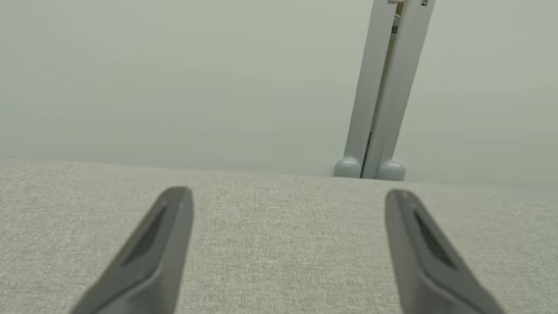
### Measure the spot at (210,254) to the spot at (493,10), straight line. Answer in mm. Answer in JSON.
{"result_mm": 531}

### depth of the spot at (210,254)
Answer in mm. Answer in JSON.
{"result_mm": 286}

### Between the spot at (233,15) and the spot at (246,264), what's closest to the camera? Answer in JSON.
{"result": "spot at (246,264)"}

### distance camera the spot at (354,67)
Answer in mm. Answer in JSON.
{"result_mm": 652}

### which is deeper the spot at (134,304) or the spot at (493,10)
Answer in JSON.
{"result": "spot at (493,10)"}

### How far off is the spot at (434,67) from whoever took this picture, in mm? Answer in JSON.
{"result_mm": 658}

